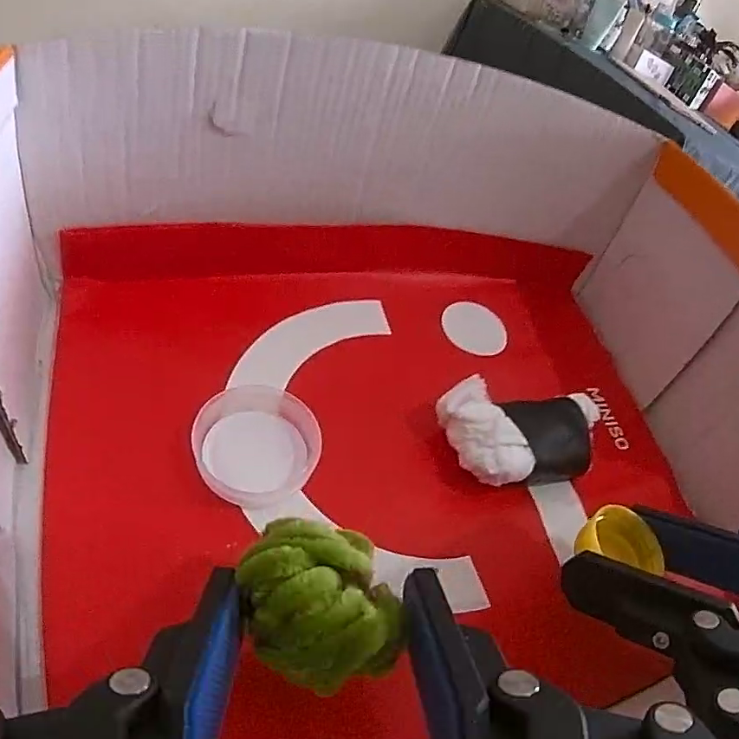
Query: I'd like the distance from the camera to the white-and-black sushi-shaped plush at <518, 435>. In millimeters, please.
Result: 180 mm.
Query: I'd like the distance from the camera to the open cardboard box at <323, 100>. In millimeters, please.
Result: 164 mm.
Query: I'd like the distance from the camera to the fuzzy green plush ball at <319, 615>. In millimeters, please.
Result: 103 mm.
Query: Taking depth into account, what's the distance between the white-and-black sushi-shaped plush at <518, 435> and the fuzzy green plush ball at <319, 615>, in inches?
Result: ~4.3 in
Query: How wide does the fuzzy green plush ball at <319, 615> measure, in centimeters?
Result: 3.2 cm or so.
